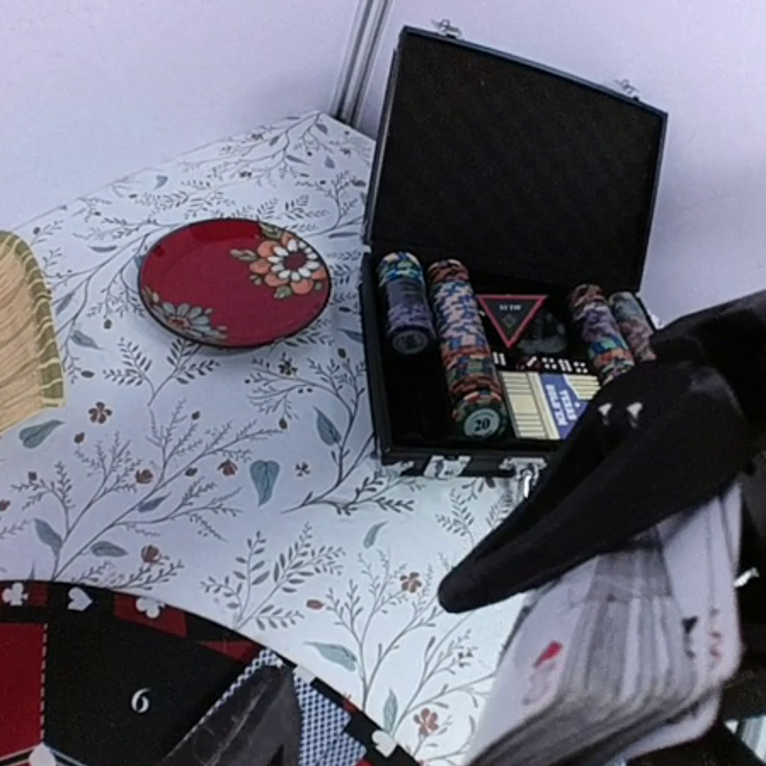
[INFO] the red plate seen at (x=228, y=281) distance (gripper tips): 42 cm.
